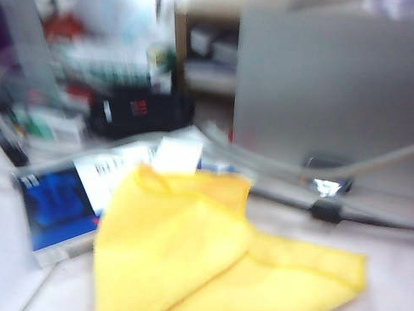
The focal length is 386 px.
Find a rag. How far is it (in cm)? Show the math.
Pixel: (206, 268)
Endpoints: (94, 262), (360, 292)
Apparent span = sqrt((360 - 94)^2 + (292 - 262)^2) = 268 px
Actual span ≈ 18.8 cm
Depth = focal length * actual span / apparent span = 386 * 18.8 / 268 = 27.1 cm
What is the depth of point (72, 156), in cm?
41.8
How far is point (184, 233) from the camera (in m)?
0.282
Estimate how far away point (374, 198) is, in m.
0.343
